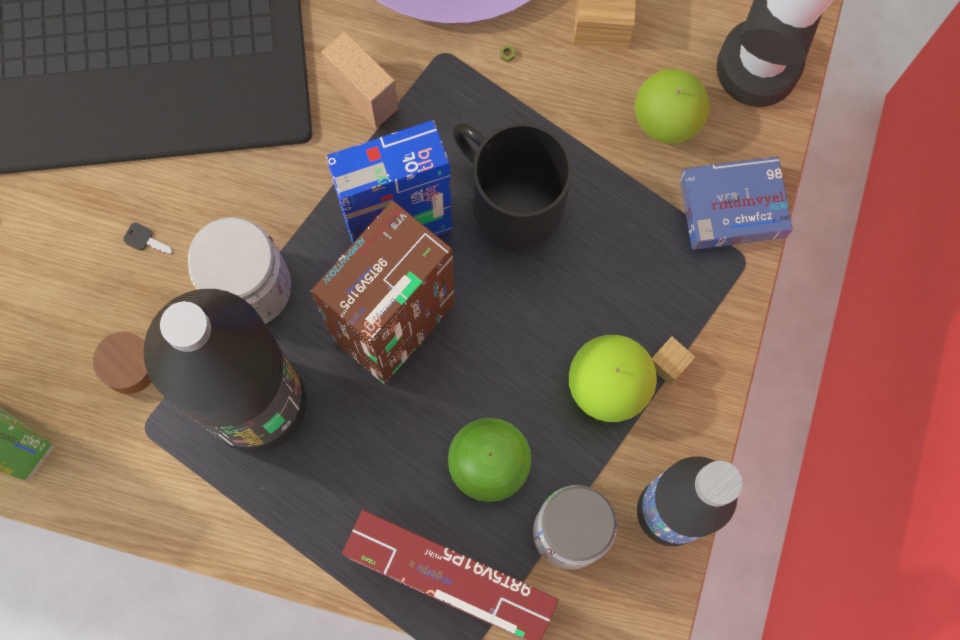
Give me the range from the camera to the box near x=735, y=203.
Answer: 119.7cm.
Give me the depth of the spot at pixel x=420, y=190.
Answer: 107.8cm.
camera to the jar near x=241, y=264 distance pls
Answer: 110.4cm.
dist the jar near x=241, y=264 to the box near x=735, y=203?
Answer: 43.5cm.
